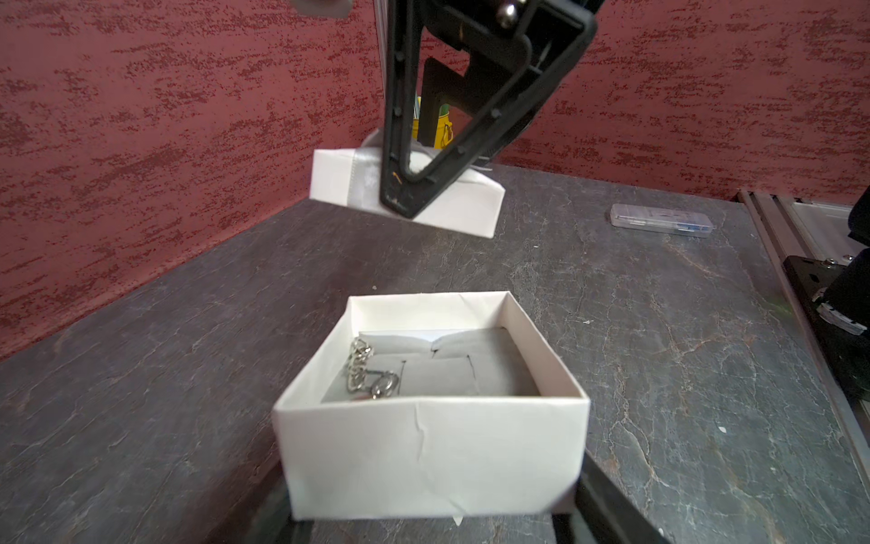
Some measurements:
> The box: how wide? (in inches) Answer in JSON.
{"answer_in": 2.7}
> How much is the distance from the lid at [339, 181] to the table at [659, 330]? (in inches) Answer in JSON.
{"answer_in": 13.6}
